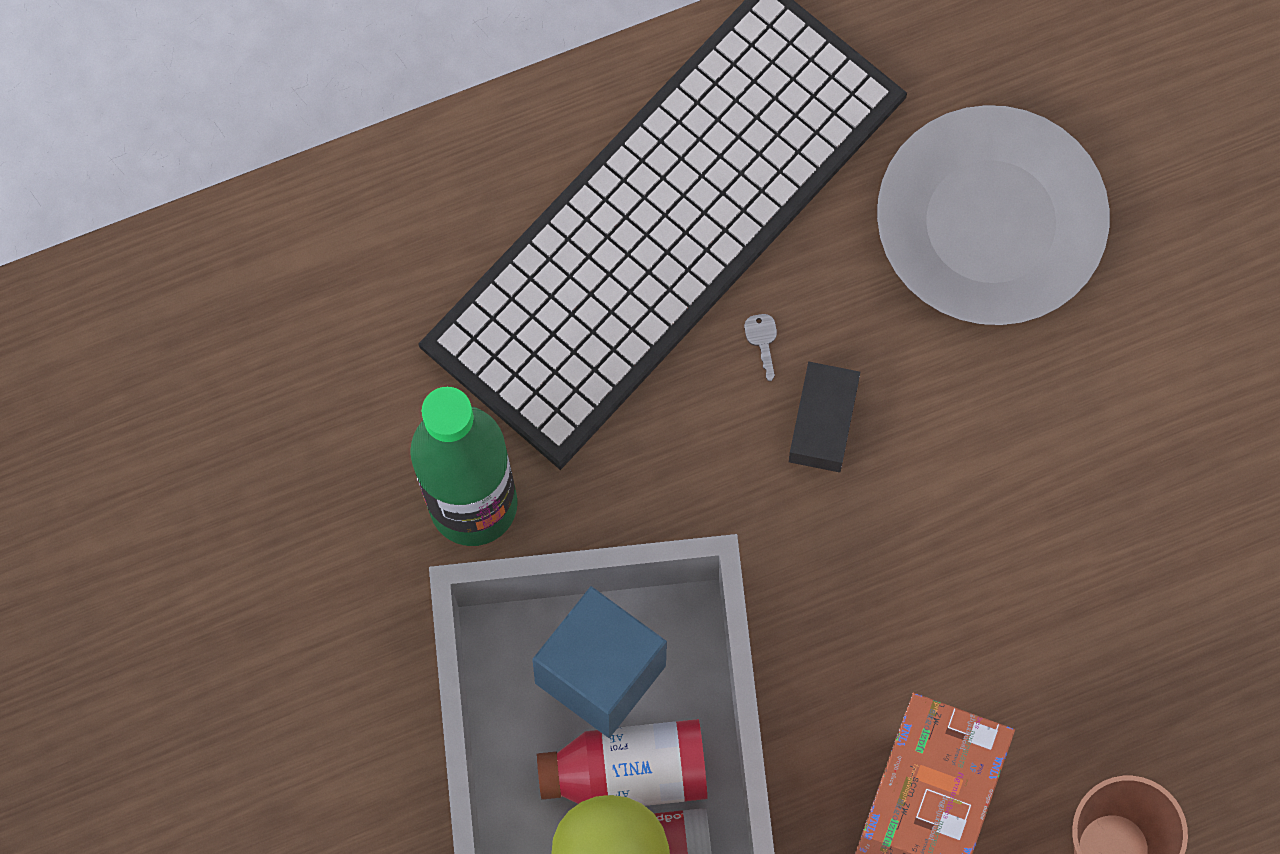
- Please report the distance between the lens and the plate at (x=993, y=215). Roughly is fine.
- The plate at (x=993, y=215) sits about 2.1 m away.
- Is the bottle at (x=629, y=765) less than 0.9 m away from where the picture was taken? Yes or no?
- No
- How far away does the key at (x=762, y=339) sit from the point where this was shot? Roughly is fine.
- 2.1 m from the camera.
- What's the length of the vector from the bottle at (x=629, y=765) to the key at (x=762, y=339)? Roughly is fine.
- They're about 0.3 m apart.
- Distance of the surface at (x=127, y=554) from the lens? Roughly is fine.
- The depth is 2.1 m.
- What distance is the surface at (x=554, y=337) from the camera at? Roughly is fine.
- 2.1 m from the camera.
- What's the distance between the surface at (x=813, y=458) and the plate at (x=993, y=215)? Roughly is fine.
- Somewhere around 0.2 m.
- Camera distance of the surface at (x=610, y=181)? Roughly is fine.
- Estimated at 2.1 m.
